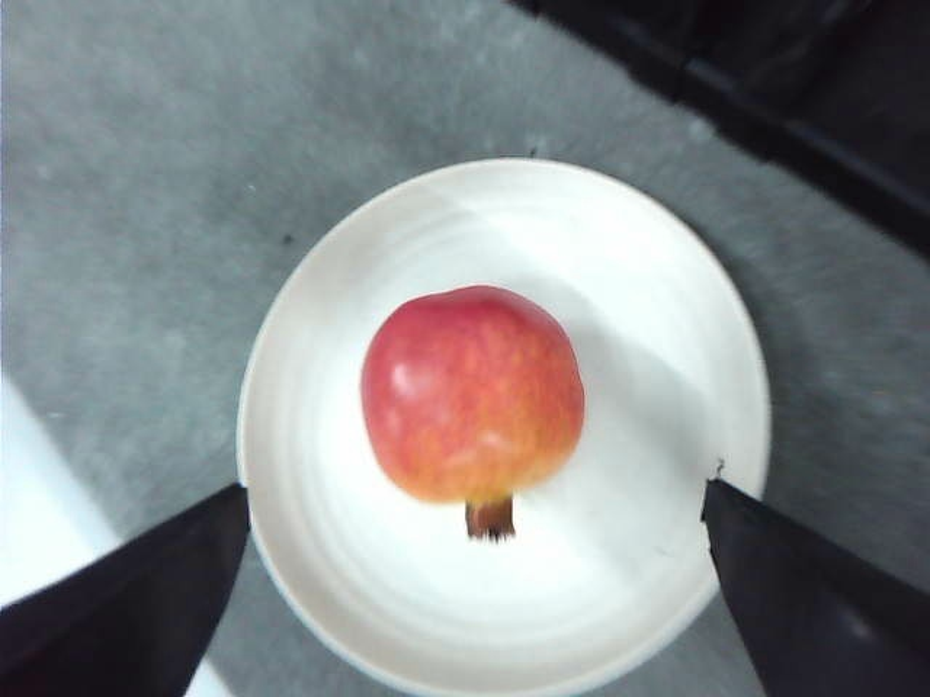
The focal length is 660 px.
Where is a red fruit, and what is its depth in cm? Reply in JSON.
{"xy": [472, 392], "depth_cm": 19.2}
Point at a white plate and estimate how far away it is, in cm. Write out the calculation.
Pixel: (550, 610)
Edges: (239, 427), (767, 427)
Size in pixels = 767 - 239 = 528 px
Real size: about 20.1 cm
Distance = focal length * real size / size in pixels = 660 * 20.1 / 528 = 25.1 cm
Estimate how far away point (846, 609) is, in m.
0.081
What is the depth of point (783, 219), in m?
0.255
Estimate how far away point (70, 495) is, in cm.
31.7
